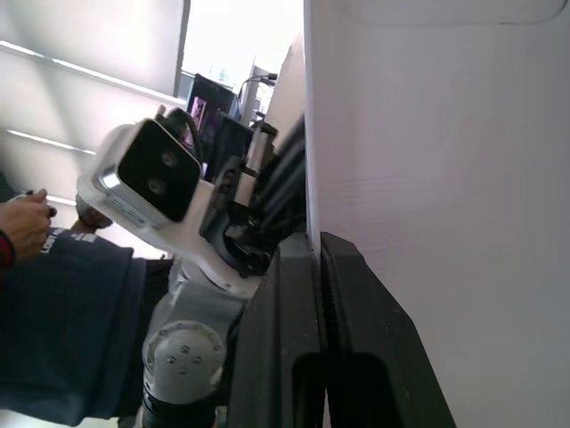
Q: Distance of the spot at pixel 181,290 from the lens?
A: 22.0 centimetres.
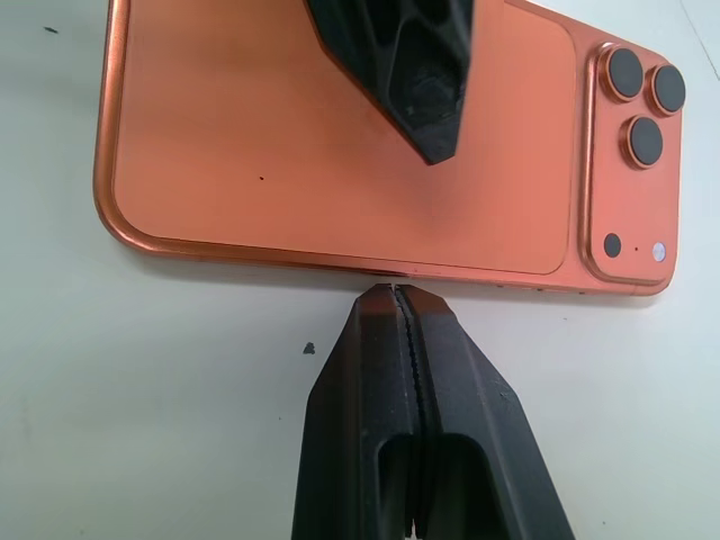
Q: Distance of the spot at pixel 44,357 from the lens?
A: 7.9 centimetres.
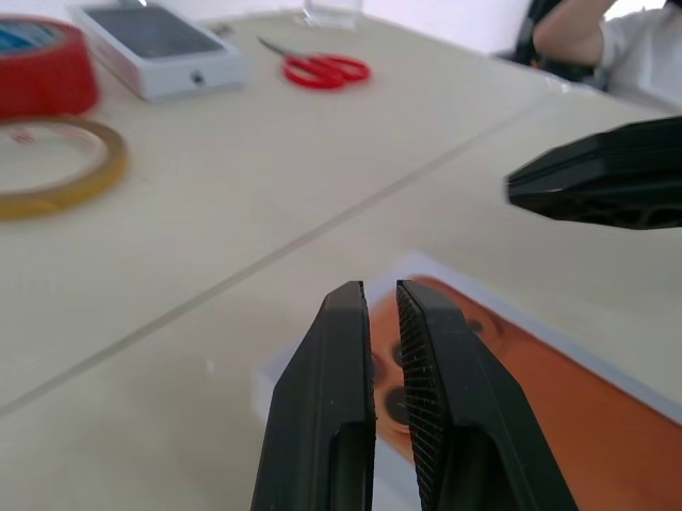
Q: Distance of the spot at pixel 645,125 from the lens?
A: 13.0 centimetres.
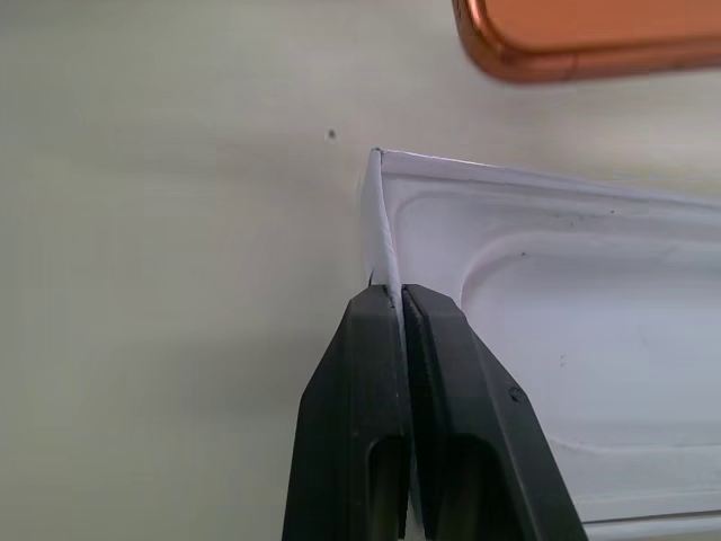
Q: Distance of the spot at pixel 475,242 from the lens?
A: 11.7 centimetres.
